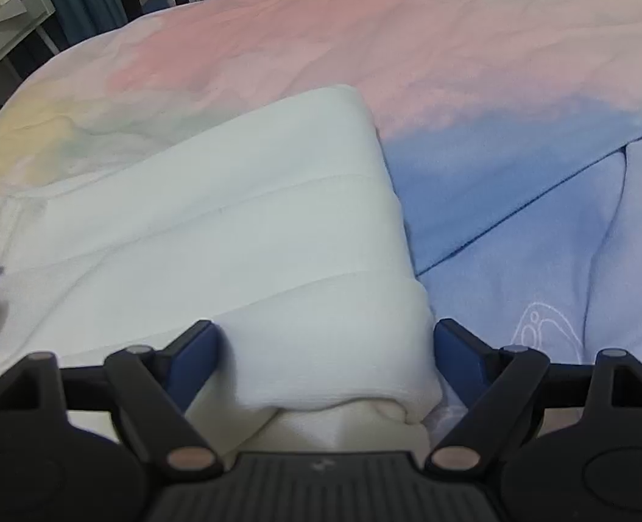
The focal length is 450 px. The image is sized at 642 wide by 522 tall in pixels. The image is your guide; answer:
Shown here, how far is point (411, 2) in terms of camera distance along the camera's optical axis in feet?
1.331

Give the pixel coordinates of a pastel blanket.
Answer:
[500,45]

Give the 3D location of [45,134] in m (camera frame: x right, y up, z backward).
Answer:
(-0.342, 0.150, -0.468)

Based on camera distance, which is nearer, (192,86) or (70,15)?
(192,86)

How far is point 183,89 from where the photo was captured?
1.455 feet

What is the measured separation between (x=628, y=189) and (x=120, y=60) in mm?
581

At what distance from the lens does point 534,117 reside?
26.3cm

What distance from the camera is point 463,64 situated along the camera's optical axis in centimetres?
32.1

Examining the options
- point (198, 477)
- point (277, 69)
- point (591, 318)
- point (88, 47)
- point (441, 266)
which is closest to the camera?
point (198, 477)

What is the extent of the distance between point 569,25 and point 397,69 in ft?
0.555

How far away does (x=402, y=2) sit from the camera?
412mm

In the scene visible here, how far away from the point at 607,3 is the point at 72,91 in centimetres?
64.3

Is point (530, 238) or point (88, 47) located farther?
point (88, 47)

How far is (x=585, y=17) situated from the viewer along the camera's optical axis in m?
0.320

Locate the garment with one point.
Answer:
[226,234]

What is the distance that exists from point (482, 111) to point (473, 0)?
191 millimetres

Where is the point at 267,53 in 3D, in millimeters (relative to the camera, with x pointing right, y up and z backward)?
(-57, 217, -436)

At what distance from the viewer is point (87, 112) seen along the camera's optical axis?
18.45 inches

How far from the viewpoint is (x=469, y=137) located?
0.269 metres
